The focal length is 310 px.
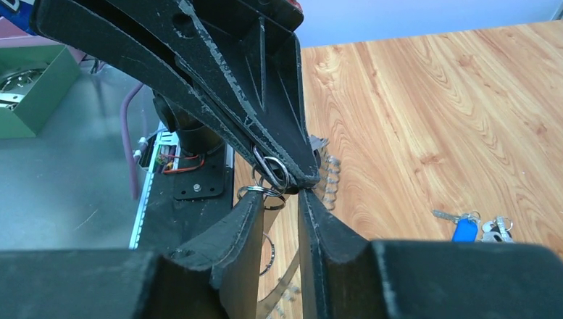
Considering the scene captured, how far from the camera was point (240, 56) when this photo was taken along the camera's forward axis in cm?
14.3

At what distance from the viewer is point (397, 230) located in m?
0.379

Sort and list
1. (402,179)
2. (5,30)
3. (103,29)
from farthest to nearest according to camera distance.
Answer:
(5,30)
(402,179)
(103,29)

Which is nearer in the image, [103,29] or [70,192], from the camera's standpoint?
[103,29]

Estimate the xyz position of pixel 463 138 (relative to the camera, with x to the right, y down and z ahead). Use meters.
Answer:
(0.272, -0.032, 0.462)

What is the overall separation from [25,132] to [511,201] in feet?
2.434

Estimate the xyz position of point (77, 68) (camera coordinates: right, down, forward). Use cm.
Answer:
(-42.1, -18.8, 63.6)

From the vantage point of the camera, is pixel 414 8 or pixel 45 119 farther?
pixel 414 8

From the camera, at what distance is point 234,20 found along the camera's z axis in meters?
0.141

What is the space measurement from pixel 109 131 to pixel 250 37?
470 millimetres

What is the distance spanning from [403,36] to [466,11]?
13.3 cm

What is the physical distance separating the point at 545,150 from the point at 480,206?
0.486 feet

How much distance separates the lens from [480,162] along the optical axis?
43.3cm

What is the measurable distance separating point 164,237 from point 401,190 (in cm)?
31.3

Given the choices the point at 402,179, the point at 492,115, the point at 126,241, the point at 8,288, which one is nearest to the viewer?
the point at 8,288

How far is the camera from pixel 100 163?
481mm

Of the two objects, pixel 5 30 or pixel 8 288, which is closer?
pixel 8 288

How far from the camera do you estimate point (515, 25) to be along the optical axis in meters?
0.636

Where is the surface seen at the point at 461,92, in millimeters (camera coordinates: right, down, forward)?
(306, -114, 523)

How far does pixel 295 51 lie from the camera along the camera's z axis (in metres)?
0.157

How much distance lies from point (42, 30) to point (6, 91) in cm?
66.9

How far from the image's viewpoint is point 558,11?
26.22 inches

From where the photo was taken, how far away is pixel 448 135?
1.535ft
